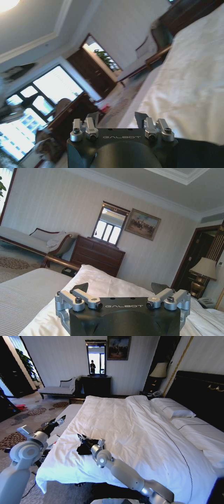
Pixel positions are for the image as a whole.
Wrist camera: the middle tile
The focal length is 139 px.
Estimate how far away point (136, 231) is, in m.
3.630
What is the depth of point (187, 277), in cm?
356.4
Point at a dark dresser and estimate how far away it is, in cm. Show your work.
Location: (97, 255)
Opposite edges: (74, 248), (120, 264)
Size in the image = sqrt((120 - 74)^2 + (264 - 248)^2) = 49 px
True size ≈ 114.7 cm
Depth = focal length * true size / size in the image = 139 * 114.7 / 49 = 325.4 cm
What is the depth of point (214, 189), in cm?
245.5
